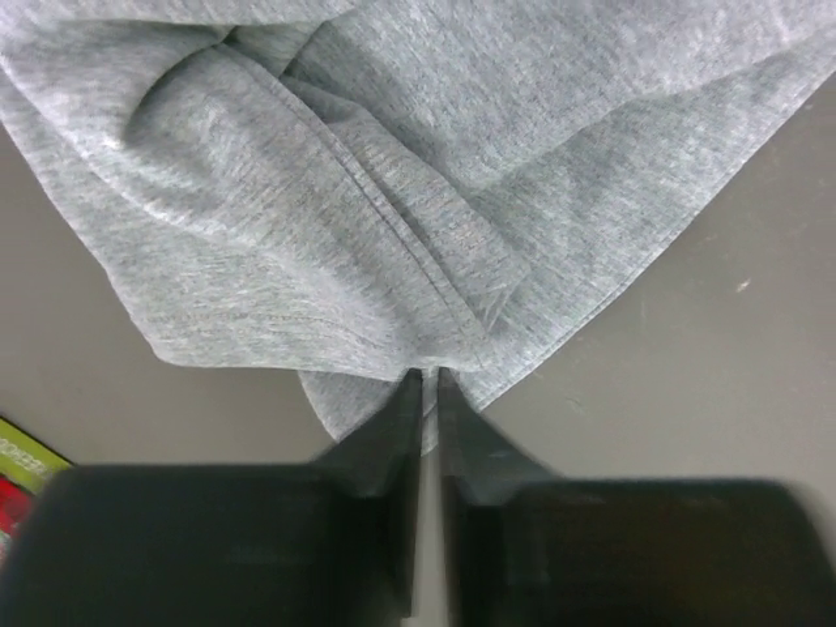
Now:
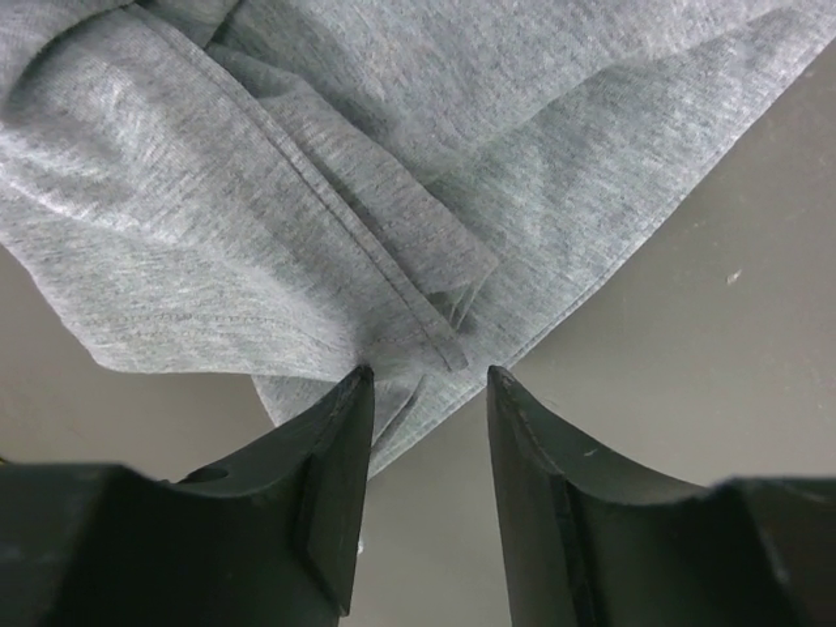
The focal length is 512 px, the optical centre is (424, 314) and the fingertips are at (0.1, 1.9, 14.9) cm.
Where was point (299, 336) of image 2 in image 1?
[346, 335]
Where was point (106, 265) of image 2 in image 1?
[174, 268]
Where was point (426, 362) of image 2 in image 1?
[461, 359]
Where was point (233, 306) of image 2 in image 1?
[285, 306]
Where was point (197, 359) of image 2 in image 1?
[250, 355]
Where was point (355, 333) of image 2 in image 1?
[401, 331]
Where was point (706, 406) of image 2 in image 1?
[716, 404]
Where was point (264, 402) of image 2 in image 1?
[309, 396]
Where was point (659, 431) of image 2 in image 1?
[672, 427]
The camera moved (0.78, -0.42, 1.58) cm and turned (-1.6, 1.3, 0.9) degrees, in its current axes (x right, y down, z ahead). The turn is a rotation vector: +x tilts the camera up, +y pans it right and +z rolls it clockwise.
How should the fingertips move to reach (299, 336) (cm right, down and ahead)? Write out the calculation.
Same point in image 1: (346, 335)
Lens distortion: small
With the camera's turn undone = (346, 335) rotated by (1.6, -1.3, -0.9) degrees = (334, 322)
Shift in x = 334 - 299 = 35 px
Pixels from centre = 334 - 424 = -90 px
Depth = (focal length * move right - pixels from centre * move ahead) / shift = (512 * 0.78 - (-90) * 1.58) / 35 = (399.36 - (-142.2)) / 35 = 541.56 / 35 = 15.5 cm
Right of the camera = (x - centre x) * depth / focal length = (299 - 424) * 15.5 / 512 = -3.8 cm
Down from the camera = (y - centre y) * depth / focal length = (336 - 314) * 15.5 / 512 = 0.7 cm
Offset = (right, down, depth) - fingertips = (-3.8, 0.7, 15.5) - (0.1, 1.9, 14.9) = (-3.9, -1.2, 0.6) cm
Between the fingers? maybe
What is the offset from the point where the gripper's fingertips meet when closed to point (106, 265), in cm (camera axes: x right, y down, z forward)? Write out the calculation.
Same point in image 1: (174, 268)
Lens distortion: small
With the camera's turn undone = (174, 268) rotated by (1.6, -1.3, -0.9) degrees = (158, 257)
Shift in x = 158 - 106 = 52 px
Pixels from centre = 158 - 424 = -266 px
Depth = (focal length * move right - pixels from centre * move ahead) / shift = (512 * 0.78 - (-266) * 1.58) / 52 = (399.36 - (-420.28)) / 52 = 819.64 / 52 = 15.8 cm
Right of the camera = (x - centre x) * depth / focal length = (106 - 424) * 15.8 / 512 = -9.8 cm
Down from the camera = (y - centre y) * depth / focal length = (265 - 314) * 15.8 / 512 = -1.5 cm
Offset = (right, down, depth) - fingertips = (-9.8, -1.5, 15.8) - (0.1, 1.9, 14.9) = (-9.9, -3.4, 0.9) cm
Between the fingers? no
